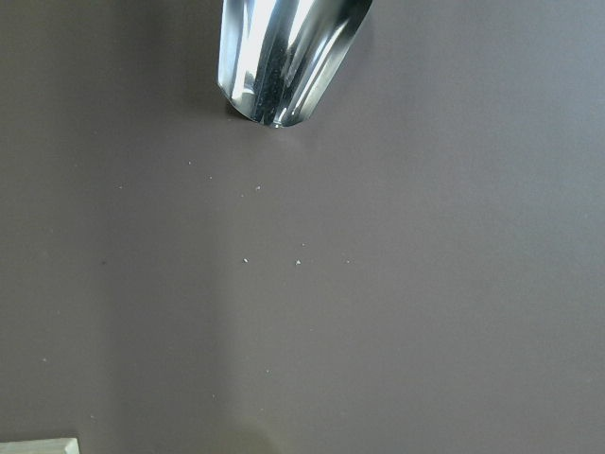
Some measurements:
If you stretched a string from the spot at <33, 287> straight to the spot at <68, 126>, how long would it be (m)?
0.124 meters
From the camera, how far is the spot at <494, 263> (m)?
0.336 meters
the camera and the spot at <105, 97> more than 0.44 meters apart? Write 1 for yes and 0 for no.
0
Depth reading at the spot at <68, 126> (m)?
0.322 meters
Tell me the distance from the viewpoint to the spot at <490, 235>. (in m)
0.334 meters
Using depth, how far is the spot at <572, 291> from the spot at <494, 263> (m)?
0.066 meters
What's the depth to the spot at <33, 287> (m)?
0.331 meters
